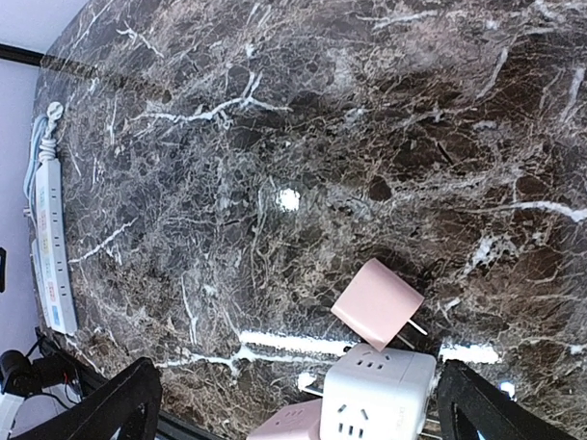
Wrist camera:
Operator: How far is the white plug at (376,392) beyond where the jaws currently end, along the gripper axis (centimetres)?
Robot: 3.9 centimetres.
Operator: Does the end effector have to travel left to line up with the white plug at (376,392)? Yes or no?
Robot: No.
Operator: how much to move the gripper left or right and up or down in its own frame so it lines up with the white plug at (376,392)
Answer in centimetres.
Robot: Right: 4.1 centimetres, then down: 6.6 centimetres.
